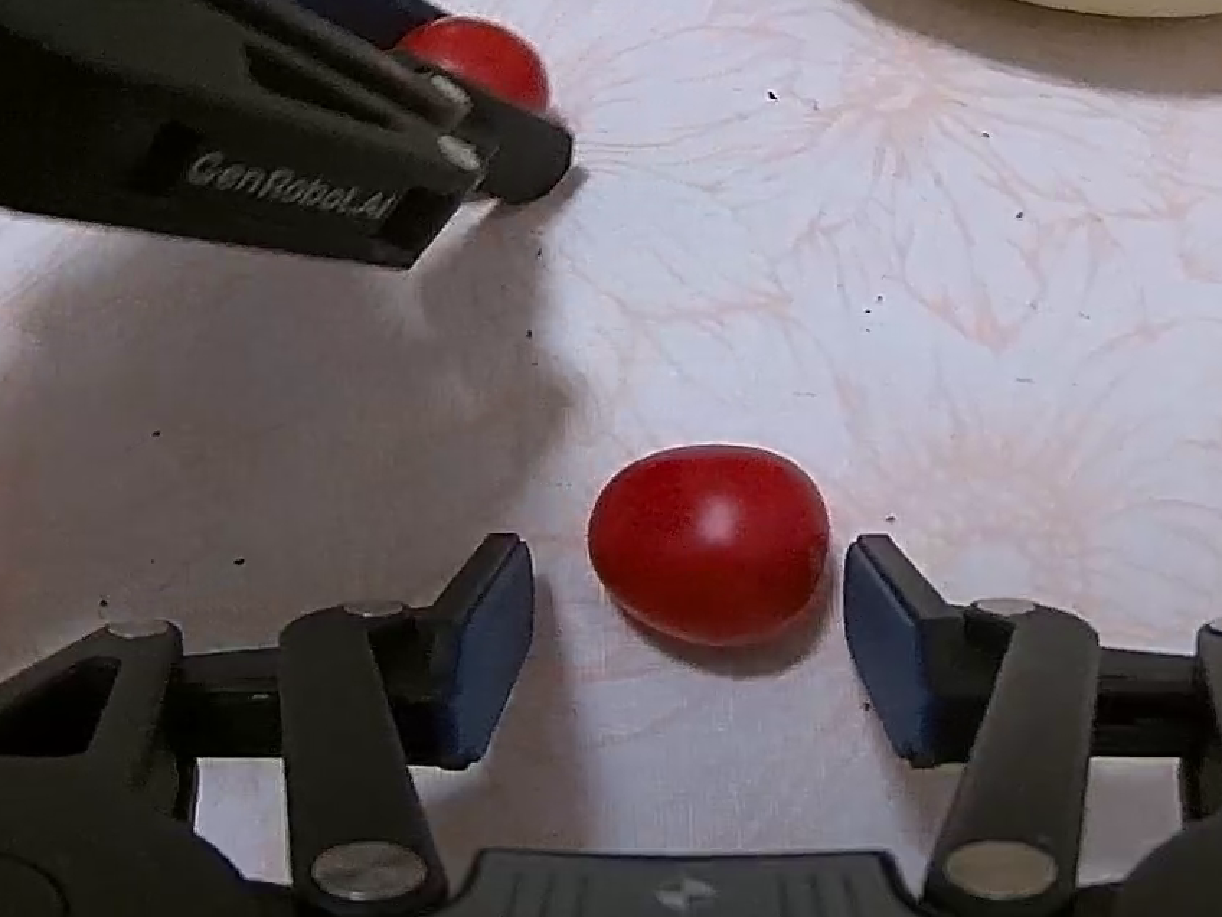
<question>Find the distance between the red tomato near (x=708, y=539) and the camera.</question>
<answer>approx. 0.143 m</answer>
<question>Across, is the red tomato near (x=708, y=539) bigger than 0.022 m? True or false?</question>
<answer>true</answer>
